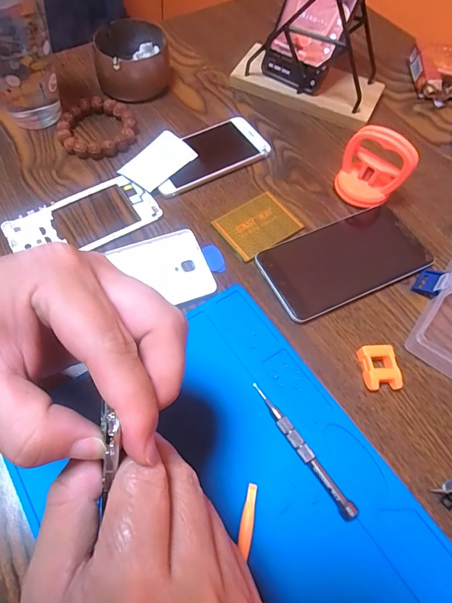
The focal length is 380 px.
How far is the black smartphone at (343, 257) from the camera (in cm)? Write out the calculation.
Opposite edges: (273, 291), (410, 231)
Real span parallel to the image plane: about 13.8 cm
Apparent span = sqrt((410 - 273)^2 + (291 - 231)^2) = 150 px
Depth = focal length * real span / apparent span = 380 * 13.8 / 150 = 35.0 cm
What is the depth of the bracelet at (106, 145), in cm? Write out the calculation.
Opposite edges: (56, 128), (137, 128)
Real span parallel to the image plane: about 9.0 cm
Apparent span = 137 - 56 = 81 px
Depth = focal length * real span / apparent span = 380 * 9.0 / 81 = 42.2 cm
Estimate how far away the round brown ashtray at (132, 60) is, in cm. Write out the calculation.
Opposite edges: (132, 18), (132, 103)
Real span parallel to the image plane: about 10.1 cm
Apparent span = 103 - 18 = 85 px
Depth = focal length * real span / apparent span = 380 * 10.1 / 85 = 45.2 cm
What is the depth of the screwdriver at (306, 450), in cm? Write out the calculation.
Opposite edges: (254, 384), (354, 518)
Real span parallel to the image plane: about 12.1 cm
Apparent span = sqrt((354 - 254)^2 + (518 - 384)^2) = 167 px
Depth = focal length * real span / apparent span = 380 * 12.1 / 167 = 27.5 cm
